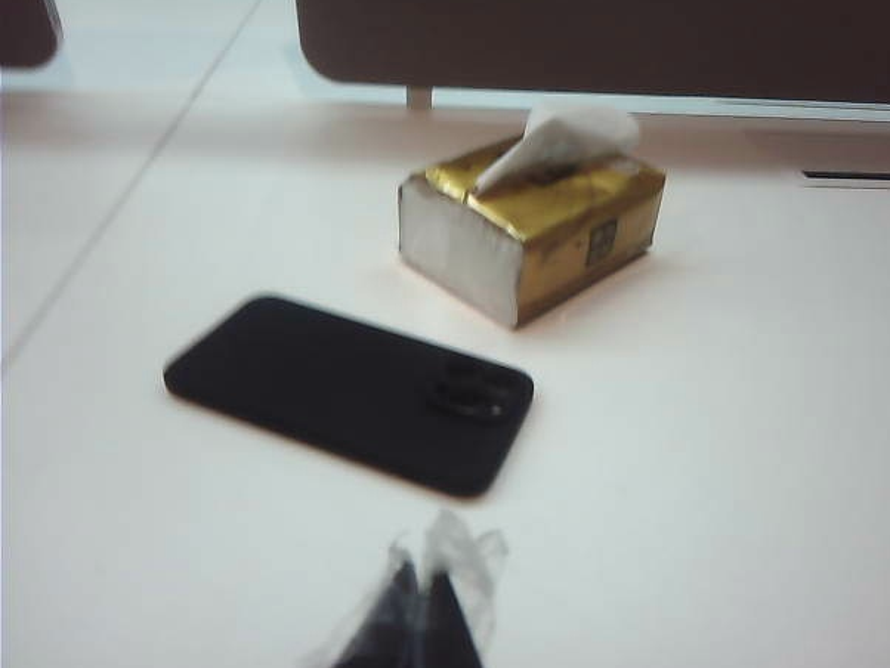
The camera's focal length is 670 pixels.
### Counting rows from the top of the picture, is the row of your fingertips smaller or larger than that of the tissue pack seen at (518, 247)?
The row number is larger for the fingertips.

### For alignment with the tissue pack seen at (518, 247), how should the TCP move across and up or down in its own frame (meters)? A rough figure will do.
Go 0.02 m to the right and 0.05 m down.

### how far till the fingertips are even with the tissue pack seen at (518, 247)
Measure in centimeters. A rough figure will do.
25 cm.

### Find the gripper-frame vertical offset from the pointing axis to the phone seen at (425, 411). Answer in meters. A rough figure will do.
In the gripper frame, the vertical correction needed to align with the phone seen at (425, 411) is 0.10 m down.

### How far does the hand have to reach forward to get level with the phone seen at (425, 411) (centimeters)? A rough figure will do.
18 cm ahead.

